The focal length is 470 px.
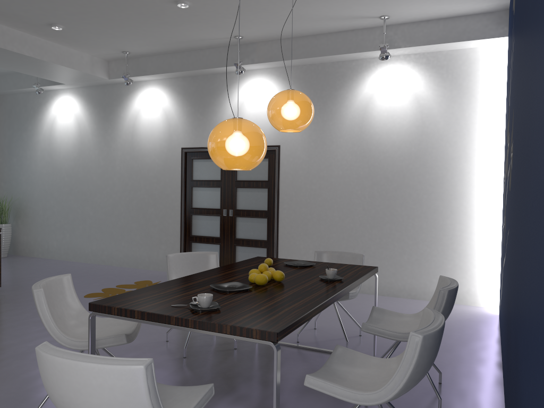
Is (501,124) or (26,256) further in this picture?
(26,256)

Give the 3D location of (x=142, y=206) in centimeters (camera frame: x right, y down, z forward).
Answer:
(-222, 4, 804)

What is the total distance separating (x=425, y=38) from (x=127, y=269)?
5848 millimetres

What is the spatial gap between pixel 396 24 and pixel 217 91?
2.86 m

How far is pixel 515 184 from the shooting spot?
8.80ft

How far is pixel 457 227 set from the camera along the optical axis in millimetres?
5934

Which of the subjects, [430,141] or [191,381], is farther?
[430,141]

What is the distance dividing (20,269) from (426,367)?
7.57 metres

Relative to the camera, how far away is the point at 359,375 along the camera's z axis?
2437 millimetres

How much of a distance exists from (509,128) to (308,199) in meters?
3.23

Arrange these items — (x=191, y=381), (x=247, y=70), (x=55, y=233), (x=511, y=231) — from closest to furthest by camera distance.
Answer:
(x=511, y=231), (x=191, y=381), (x=247, y=70), (x=55, y=233)

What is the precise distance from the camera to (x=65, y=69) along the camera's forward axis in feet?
23.8

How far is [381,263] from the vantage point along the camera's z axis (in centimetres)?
635

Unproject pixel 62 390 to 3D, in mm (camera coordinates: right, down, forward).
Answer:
(-763, 682, 1721)

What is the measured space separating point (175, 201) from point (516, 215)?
602 cm

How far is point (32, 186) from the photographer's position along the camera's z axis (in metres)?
9.18

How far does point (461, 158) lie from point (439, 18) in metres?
1.71

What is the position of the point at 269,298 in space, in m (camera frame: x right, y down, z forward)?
(-0.02, 0.55, 2.73)

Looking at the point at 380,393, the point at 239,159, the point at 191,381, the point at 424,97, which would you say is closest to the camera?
the point at 380,393

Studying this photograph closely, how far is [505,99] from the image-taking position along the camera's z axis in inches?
223

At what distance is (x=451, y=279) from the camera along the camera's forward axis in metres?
3.30

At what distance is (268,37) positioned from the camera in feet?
21.4

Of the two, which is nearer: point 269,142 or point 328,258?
point 328,258
